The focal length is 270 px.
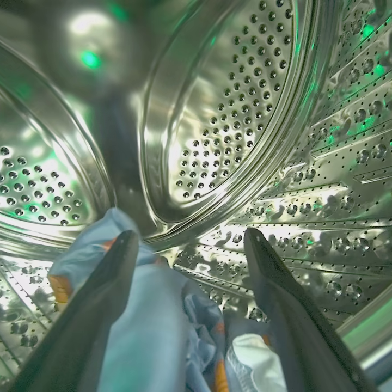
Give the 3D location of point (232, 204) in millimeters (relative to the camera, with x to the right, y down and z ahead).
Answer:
(51, 13, 384)

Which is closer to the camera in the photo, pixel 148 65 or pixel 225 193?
pixel 148 65

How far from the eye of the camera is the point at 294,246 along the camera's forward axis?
11.79 inches

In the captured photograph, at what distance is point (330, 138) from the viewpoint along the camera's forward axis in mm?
305

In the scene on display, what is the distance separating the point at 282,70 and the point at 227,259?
24.8 centimetres

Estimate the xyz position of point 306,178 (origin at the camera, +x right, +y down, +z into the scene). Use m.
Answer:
(0.132, -0.021, 0.324)

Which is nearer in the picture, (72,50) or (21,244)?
(72,50)

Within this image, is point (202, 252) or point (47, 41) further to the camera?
point (202, 252)

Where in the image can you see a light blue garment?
(155, 327)

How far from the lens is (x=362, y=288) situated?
22.8cm

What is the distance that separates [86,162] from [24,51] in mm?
132

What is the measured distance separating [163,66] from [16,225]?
0.270m

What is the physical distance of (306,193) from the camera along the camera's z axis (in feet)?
1.038

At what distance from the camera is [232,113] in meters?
0.347

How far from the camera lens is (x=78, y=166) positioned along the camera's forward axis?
33.7 cm

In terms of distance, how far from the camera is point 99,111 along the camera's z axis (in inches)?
11.86

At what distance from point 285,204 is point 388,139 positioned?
128mm

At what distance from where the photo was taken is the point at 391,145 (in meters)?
0.243
